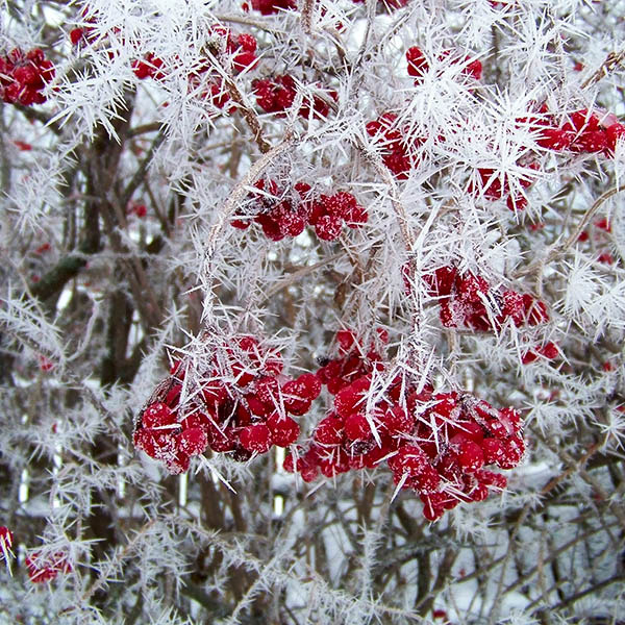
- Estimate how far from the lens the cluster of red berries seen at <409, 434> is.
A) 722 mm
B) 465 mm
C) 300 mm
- C
